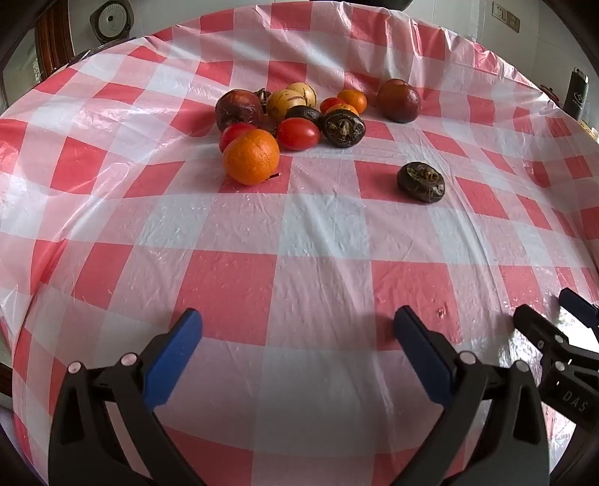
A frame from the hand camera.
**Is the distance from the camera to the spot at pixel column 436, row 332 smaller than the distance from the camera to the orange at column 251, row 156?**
yep

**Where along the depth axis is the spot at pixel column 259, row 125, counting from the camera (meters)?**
Roughly 0.216 meters from the viewpoint.

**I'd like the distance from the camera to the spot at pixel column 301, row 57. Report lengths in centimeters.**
Depth: 24.7 centimeters.

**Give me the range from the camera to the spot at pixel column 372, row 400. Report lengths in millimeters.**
I'd estimate 87 millimeters.

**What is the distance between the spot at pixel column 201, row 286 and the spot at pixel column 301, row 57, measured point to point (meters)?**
About 0.323 meters, straight-line.

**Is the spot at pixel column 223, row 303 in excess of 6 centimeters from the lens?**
yep

